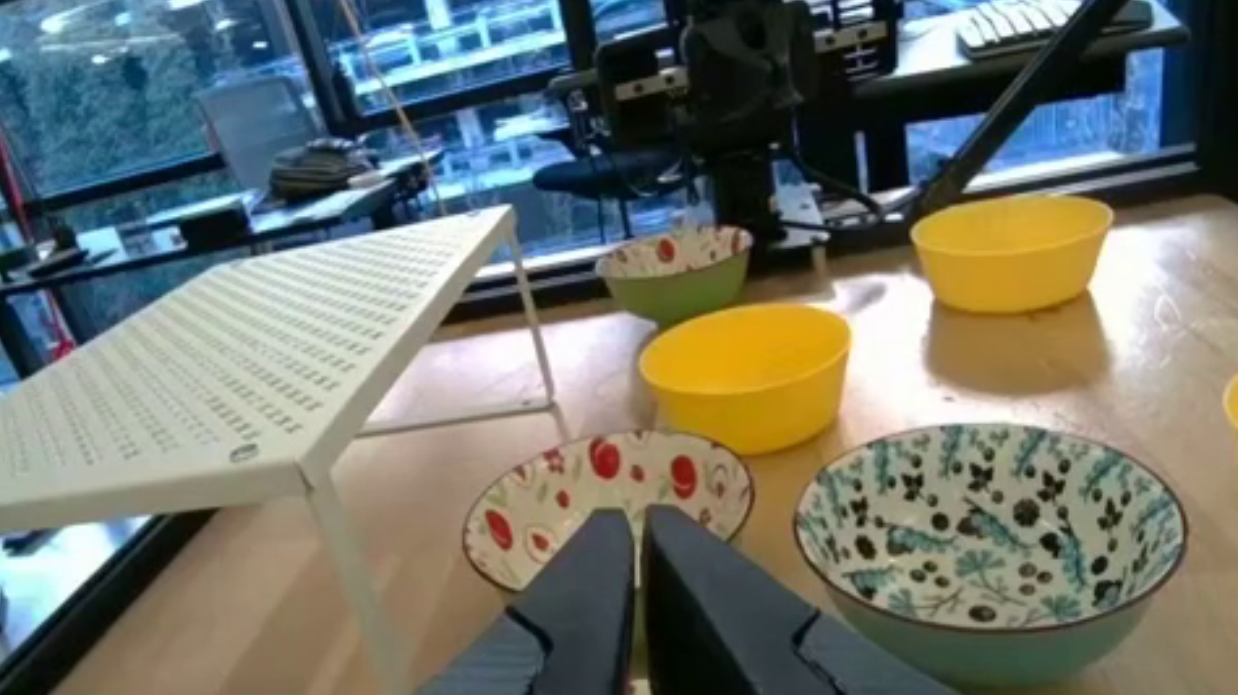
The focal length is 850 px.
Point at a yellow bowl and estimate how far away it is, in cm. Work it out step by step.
Location: (743, 369)
Endpoints: (643, 378), (842, 378)
Apparent size = 842 − 643 = 199 px
Physical size ≈ 11.5 cm
Distance = focal length × physical size ÷ apparent size = 850 × 11.5 ÷ 199 = 49.1 cm
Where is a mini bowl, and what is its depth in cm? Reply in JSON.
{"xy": [991, 534], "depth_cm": 32.8}
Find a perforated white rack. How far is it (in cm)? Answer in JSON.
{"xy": [202, 414], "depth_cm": 31.1}
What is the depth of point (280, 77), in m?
3.15
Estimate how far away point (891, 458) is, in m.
0.34
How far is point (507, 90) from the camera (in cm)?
312.2
